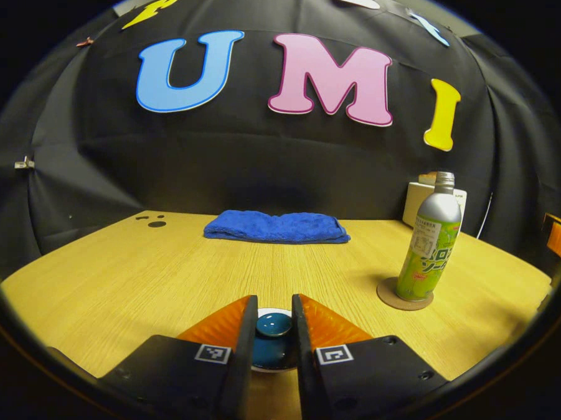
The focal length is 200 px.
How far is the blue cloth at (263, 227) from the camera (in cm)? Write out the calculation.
Actual span ≈ 33.7 cm
Endpoints: (207, 225), (344, 230)
Apparent span = sqrt((344 - 207)^2 + (230 - 225)^2) = 137 px
Distance = focal length * actual span / apparent span = 200 * 33.7 / 137 = 49.2 cm
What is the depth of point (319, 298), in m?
0.241
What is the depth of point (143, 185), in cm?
56.7
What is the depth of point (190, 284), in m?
0.255
